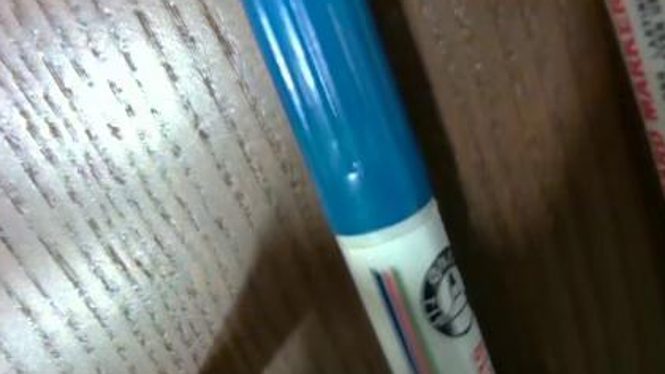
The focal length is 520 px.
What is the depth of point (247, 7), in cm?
6.2
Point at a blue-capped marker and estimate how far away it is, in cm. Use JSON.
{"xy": [314, 30], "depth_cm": 6.0}
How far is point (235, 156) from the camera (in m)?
0.078
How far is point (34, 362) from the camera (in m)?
0.093
